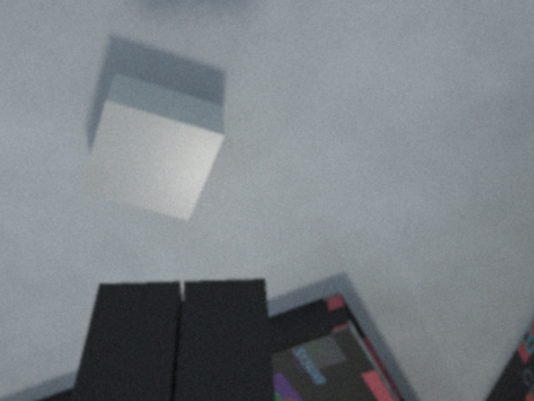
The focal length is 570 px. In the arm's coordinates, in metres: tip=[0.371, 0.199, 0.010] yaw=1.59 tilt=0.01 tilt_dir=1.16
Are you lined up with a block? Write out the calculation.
Block: at (153, 147)
Where the gripper would land: (195, 168)
Error right in the picture ≈ -0.010 m
Error up in the picture ≈ 0.007 m
Picture right, in the arm's axes = (cos(yaw), sin(yaw)) = (cos(1.59), sin(1.59)) = (-0.019, 1.000)
Picture up, in the arm's axes = (-sin(yaw), cos(yaw)) = (-1.000, -0.019)
Move = error right * picture right + error up * picture up = -0.010 * (-0.019, 1.000) + 0.007 * (-1.000, -0.019) = (-0.007, -0.010) m
Target = tip + move = (0.371, 0.199) + (-0.007, -0.010) = (0.364, 0.189) m
Length of the move = sqrt((-0.007)^2 + (-0.010)^2) = 0.012 m
Lined up (within 0.02 m)? 0.012 < 0.02, so yes
